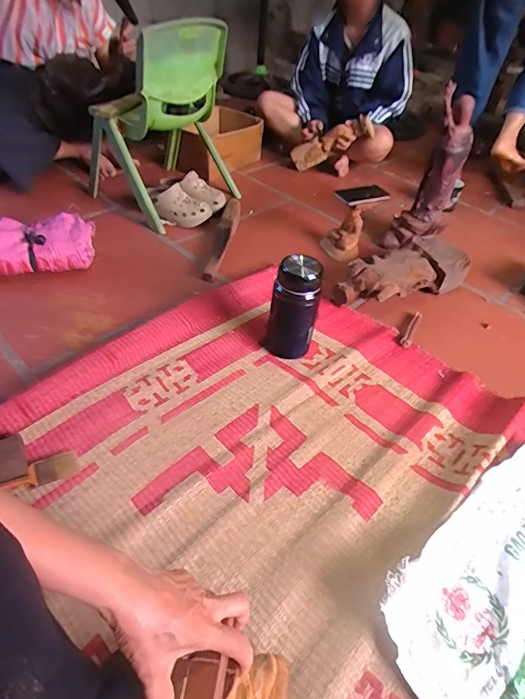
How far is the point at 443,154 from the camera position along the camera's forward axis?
1.09 metres

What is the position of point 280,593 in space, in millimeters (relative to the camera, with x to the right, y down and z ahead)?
(25, 334, 589)

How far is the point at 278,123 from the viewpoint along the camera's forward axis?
1.60m

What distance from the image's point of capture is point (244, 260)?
1.14 metres

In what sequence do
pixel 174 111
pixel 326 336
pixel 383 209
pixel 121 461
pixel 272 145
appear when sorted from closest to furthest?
pixel 121 461, pixel 326 336, pixel 174 111, pixel 383 209, pixel 272 145

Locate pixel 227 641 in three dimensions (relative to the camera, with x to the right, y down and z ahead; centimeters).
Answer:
(-3.1, 26.1, 38.7)

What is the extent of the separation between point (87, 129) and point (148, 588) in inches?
53.80

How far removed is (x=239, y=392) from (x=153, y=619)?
500 millimetres

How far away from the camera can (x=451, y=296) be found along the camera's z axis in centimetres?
110.9

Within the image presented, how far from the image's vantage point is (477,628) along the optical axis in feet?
1.88

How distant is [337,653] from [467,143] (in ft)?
3.71

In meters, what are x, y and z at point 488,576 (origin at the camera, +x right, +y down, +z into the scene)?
(0.327, 0.328, 0.620)

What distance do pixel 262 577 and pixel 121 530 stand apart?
21.5cm

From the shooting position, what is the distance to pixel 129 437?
0.74 meters

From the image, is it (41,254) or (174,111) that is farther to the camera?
(174,111)

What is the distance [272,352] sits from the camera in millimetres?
923

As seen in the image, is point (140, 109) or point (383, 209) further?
point (383, 209)

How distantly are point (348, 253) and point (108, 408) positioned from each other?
76.8cm

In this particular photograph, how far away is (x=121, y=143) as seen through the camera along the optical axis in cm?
117.0

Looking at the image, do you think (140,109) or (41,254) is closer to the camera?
(41,254)

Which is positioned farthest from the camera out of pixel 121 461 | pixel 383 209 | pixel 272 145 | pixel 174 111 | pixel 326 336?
pixel 272 145

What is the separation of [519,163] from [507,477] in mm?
1184

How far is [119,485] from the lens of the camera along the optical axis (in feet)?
2.24
